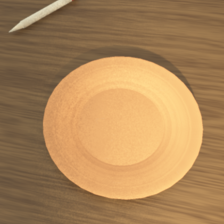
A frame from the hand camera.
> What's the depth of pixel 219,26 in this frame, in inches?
15 inches
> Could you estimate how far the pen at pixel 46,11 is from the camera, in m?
0.39 meters
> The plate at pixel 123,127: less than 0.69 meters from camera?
Yes
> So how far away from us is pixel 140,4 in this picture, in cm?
41 centimeters
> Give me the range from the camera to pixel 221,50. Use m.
0.37 meters
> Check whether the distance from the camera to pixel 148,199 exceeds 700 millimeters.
No
